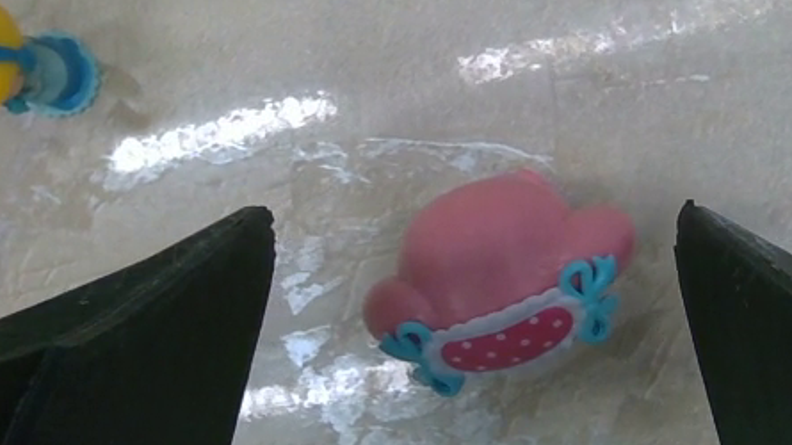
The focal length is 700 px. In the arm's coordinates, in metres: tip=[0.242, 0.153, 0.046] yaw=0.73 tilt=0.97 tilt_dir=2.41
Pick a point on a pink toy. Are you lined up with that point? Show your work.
Pink toy: at (502, 280)
Going straight down, the gripper lands at: (472, 223)
Error right in the picture ≈ 0.009 m
Error up in the picture ≈ -0.009 m
Picture right, in the arm's axes = (cos(yaw), sin(yaw)) = (cos(0.73), sin(0.73)) = (0.745, 0.667)
Picture up, in the arm's axes = (-sin(yaw), cos(yaw)) = (-0.667, 0.745)
Move = error right × picture right + error up × picture up = 0.009 × (0.745, 0.667) + (-0.009) × (-0.667, 0.745) = (0.013, -0.001) m
Goal = tip + move = (0.242, 0.153) + (0.013, -0.001) = (0.255, 0.152) m
Distance to move = √(0.013² + (-0.001)²) = 0.013 m
Lined up (within 0.02 m)? 0.013 < 0.02, so yes
